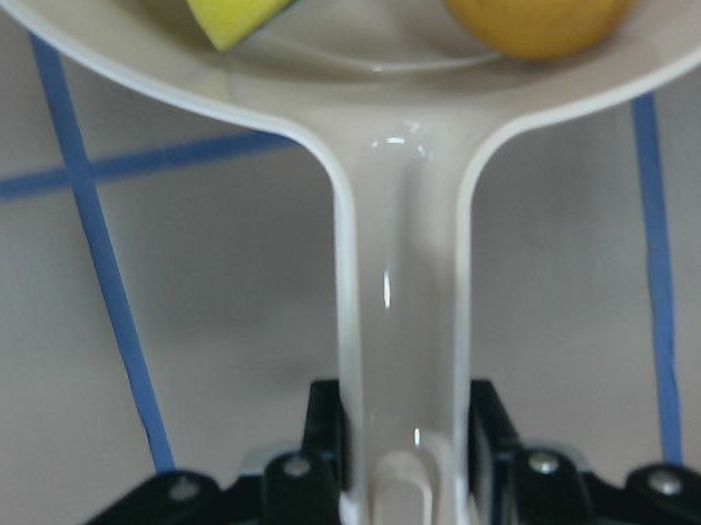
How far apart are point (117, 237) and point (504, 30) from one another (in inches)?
6.83

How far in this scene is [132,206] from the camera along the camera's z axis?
10.23 inches

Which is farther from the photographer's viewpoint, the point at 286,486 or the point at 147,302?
the point at 147,302

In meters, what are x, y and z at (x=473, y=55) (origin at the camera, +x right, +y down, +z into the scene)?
(0.037, -0.062, 0.188)

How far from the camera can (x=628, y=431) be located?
0.929ft

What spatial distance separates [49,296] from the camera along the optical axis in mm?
267

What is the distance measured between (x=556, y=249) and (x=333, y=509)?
196mm

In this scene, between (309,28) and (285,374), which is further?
(285,374)

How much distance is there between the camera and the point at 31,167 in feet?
0.84

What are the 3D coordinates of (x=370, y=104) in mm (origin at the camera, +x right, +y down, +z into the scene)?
(5, -39, 154)

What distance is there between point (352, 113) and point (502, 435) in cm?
8.0

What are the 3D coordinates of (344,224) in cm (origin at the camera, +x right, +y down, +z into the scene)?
(-0.1, -0.9, 14.1)

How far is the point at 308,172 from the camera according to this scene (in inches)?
10.16

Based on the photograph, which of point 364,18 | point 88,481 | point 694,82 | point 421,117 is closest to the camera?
point 421,117

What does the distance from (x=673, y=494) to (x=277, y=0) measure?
152 millimetres

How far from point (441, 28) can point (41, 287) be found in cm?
19.3

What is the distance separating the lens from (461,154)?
144mm

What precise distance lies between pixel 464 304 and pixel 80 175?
18.4 cm

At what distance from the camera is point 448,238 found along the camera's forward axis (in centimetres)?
14.2

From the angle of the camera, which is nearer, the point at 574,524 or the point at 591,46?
the point at 574,524

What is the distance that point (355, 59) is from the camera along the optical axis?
18.9 centimetres

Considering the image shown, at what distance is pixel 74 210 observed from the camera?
260 millimetres

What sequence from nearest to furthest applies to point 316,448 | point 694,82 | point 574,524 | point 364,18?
point 574,524, point 316,448, point 364,18, point 694,82
